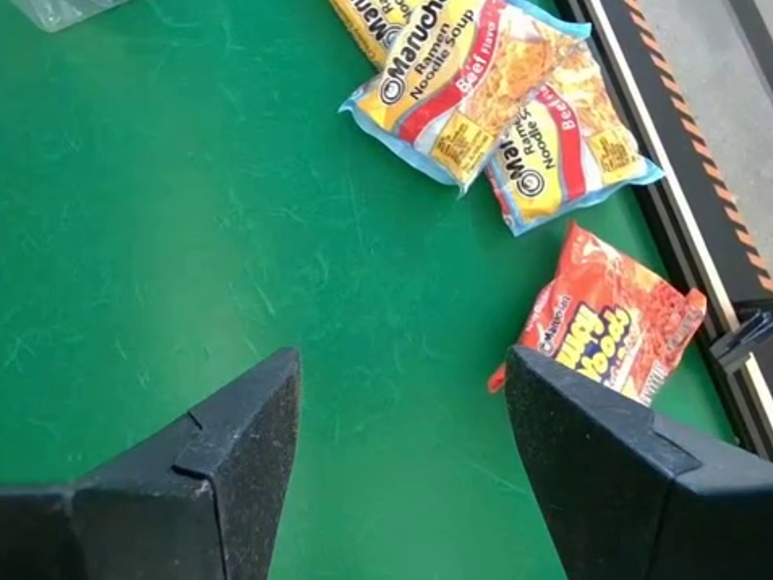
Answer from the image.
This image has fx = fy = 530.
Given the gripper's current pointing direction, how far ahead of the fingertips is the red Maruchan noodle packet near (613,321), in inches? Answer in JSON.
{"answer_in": 9.6}
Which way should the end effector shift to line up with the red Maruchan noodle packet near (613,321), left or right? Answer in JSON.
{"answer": "right"}
